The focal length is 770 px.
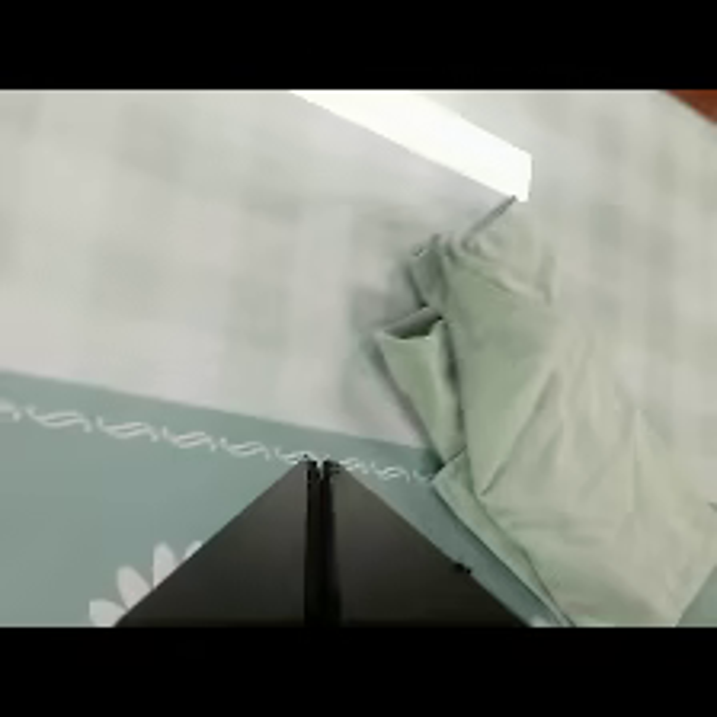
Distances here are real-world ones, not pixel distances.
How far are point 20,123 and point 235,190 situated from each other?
0.120m

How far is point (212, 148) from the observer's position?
1.459 feet

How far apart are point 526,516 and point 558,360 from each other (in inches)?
4.95

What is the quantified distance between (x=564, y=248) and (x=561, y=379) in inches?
4.23

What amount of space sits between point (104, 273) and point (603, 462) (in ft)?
1.336

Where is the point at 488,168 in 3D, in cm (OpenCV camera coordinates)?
(11.5, -15.2, 57.6)

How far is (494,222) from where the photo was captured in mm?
570

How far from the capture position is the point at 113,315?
398mm

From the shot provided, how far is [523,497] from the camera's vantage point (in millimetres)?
547

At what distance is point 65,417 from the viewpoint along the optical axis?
0.377 meters

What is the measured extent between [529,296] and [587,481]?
149 millimetres

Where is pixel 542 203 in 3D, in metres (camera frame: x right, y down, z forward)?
(0.164, -0.133, 0.605)

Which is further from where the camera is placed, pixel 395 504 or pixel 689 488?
pixel 689 488

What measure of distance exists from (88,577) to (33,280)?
148 millimetres

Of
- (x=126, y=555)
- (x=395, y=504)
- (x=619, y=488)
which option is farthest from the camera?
(x=619, y=488)

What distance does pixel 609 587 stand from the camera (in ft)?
1.916

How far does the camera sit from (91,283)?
0.394 meters

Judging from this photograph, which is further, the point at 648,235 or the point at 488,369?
the point at 648,235

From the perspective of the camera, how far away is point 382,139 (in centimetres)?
52.0

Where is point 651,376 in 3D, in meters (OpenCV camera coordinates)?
(0.271, 0.004, 0.655)

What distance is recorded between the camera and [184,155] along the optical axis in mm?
433

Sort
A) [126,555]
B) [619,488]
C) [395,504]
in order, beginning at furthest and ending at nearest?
[619,488] → [395,504] → [126,555]
